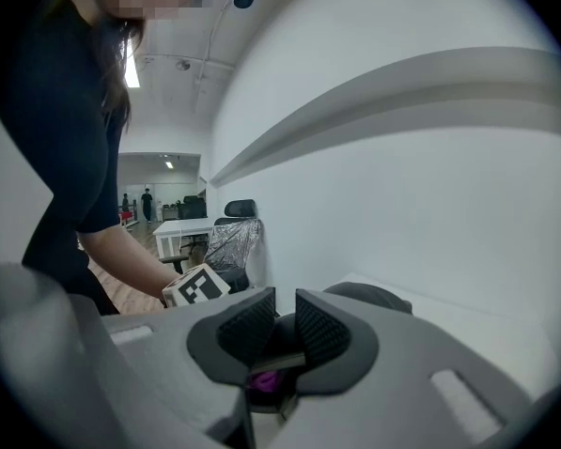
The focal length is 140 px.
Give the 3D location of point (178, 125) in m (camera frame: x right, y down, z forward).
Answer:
(-2.140, -2.034, 2.210)

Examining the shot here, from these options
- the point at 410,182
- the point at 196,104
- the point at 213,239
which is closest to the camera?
the point at 410,182

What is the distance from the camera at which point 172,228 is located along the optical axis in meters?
1.452

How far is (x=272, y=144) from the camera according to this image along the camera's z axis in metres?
0.862

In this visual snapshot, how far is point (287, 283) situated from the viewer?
970mm

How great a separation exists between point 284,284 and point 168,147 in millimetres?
3278

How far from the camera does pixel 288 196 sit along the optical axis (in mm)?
844

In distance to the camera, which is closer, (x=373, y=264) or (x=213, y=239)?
(x=373, y=264)

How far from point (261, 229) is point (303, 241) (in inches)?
18.28

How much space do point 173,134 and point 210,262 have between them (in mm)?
2921

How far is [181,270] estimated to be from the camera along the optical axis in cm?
91.2

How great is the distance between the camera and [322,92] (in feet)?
1.163

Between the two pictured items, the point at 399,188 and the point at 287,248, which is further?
the point at 287,248

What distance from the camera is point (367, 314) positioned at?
0.062 metres

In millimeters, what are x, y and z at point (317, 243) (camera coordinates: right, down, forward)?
(185, 98, 700)

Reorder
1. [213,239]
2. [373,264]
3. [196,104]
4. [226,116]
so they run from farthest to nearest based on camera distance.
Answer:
[196,104] > [226,116] > [213,239] > [373,264]

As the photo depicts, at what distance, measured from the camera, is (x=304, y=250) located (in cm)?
78.3

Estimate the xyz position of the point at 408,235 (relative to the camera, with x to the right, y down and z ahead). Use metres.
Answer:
(0.401, 0.037, 0.354)

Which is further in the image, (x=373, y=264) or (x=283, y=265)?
(x=283, y=265)

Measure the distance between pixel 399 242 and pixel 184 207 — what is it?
3.599m

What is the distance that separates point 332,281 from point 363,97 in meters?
0.769

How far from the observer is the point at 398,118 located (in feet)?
0.986

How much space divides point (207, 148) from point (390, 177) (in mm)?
3336
